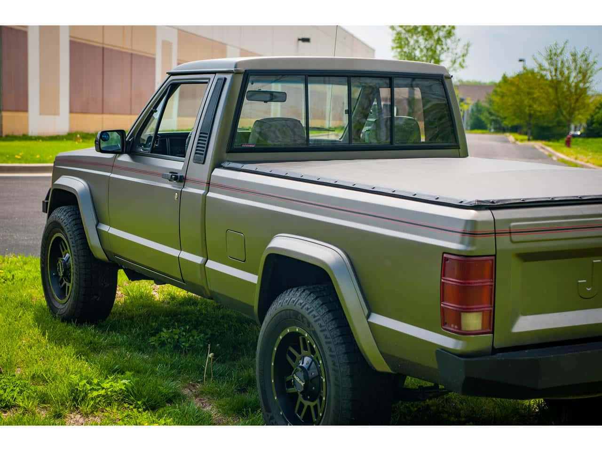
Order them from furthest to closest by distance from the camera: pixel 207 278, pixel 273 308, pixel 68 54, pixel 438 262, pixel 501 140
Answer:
pixel 501 140
pixel 68 54
pixel 207 278
pixel 273 308
pixel 438 262

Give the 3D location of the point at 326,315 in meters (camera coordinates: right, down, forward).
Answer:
(0.12, 0.43, 3.40)

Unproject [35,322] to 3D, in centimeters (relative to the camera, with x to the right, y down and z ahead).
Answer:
(-213, 78, 582)

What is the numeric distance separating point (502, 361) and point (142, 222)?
9.64 ft

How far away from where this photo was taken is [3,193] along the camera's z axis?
13.4 metres

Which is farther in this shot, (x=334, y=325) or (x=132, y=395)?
(x=132, y=395)

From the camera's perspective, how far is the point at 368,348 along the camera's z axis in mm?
3238

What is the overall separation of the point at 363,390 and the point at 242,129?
1.93 metres

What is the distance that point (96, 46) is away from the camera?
91.0 feet

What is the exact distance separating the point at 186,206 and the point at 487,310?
7.39 ft

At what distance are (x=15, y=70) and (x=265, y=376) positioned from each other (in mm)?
22937

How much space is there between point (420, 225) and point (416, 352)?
54 cm

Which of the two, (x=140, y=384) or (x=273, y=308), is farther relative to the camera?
(x=140, y=384)

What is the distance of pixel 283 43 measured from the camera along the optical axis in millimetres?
39375

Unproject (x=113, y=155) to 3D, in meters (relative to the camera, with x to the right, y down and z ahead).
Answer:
(-1.44, -0.54, 5.56)

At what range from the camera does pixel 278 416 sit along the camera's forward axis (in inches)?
148

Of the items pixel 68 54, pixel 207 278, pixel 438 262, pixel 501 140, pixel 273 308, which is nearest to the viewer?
pixel 438 262

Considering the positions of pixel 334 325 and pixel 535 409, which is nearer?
pixel 334 325

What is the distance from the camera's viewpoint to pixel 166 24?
103 feet

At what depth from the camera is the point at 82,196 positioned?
5.72 m

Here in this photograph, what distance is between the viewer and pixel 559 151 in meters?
36.4

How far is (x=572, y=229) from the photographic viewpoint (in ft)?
9.71

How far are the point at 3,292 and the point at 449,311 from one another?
5032 millimetres
